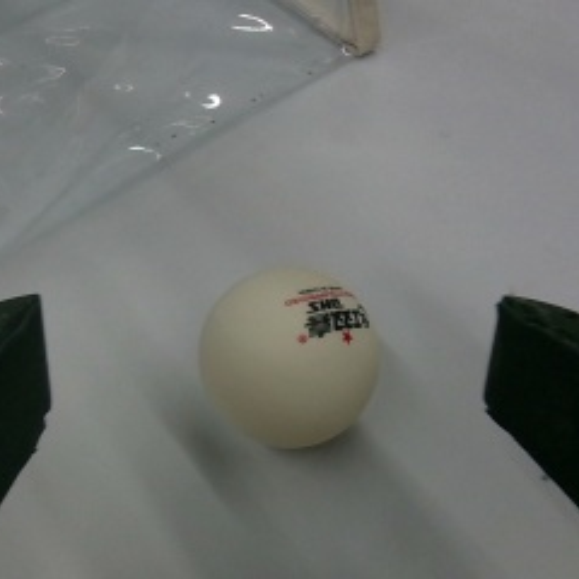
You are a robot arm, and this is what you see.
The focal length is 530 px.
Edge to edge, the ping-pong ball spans 3.7 centimetres.
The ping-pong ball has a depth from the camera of 10.0 centimetres.
